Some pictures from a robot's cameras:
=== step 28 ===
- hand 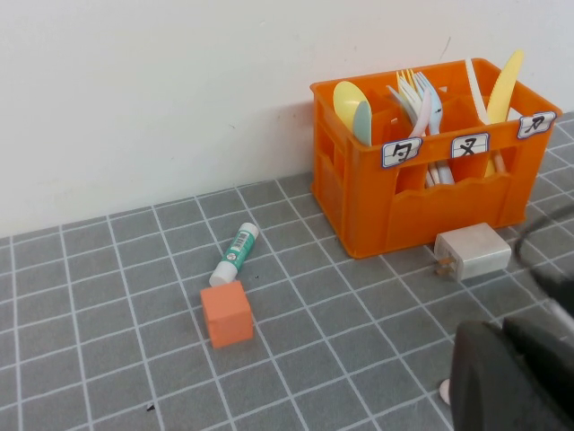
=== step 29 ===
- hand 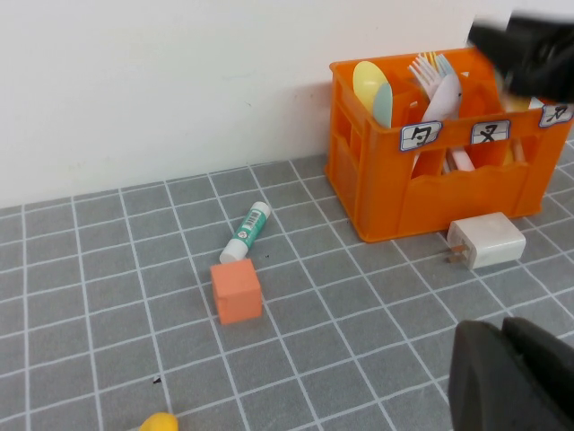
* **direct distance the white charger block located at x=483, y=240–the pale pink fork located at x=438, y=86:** 0.151 meters
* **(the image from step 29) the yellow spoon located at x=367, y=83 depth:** 0.507 meters
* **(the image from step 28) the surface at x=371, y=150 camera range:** 0.466 meters
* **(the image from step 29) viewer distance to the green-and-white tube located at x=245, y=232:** 0.534 meters
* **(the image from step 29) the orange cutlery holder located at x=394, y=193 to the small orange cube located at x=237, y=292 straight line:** 0.177 meters
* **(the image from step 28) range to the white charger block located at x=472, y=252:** 0.517 meters
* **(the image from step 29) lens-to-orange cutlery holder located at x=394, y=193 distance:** 0.509 meters
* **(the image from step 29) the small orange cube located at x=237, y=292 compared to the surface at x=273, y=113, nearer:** The small orange cube located at x=237, y=292
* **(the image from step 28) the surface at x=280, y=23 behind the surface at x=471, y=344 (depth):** 0.463 meters
